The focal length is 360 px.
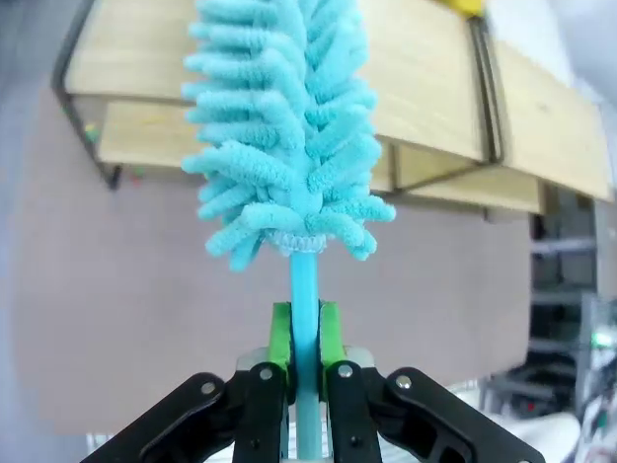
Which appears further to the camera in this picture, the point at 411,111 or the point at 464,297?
the point at 464,297

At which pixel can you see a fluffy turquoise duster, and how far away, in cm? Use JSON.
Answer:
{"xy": [288, 131], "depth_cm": 12.2}

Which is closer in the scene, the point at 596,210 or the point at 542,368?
the point at 596,210

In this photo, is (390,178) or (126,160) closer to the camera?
(126,160)

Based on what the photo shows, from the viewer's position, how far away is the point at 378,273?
0.684 m

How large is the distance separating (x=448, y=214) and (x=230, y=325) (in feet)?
1.730

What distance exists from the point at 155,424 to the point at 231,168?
0.086 metres

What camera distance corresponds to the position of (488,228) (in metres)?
0.824

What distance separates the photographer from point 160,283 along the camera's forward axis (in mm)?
525

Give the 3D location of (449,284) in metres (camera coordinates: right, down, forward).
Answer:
(0.317, 0.118, 0.758)

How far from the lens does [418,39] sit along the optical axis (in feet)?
1.071

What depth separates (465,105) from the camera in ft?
1.152

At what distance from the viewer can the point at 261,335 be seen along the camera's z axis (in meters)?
0.585

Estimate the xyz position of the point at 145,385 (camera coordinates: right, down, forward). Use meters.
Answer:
(-0.262, 0.248, 0.500)

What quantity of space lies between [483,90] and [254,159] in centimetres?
35.5

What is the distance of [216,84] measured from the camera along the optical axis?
12.5cm

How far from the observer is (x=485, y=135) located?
360 mm

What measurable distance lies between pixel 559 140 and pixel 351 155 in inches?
19.83
